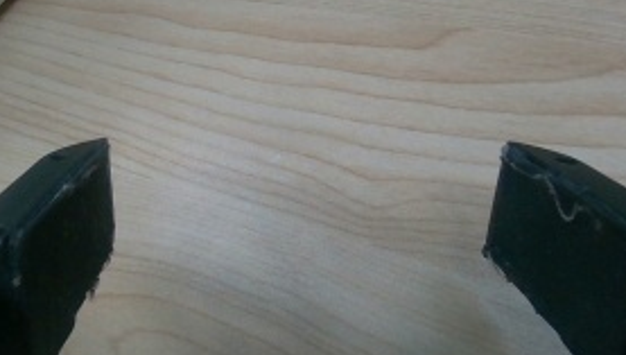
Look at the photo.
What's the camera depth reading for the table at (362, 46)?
About 169 mm.
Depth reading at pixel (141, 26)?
About 186 mm.
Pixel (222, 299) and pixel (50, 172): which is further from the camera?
Pixel (222, 299).
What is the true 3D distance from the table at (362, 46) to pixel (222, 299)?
About 97 mm.
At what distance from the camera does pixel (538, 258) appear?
About 89 mm.
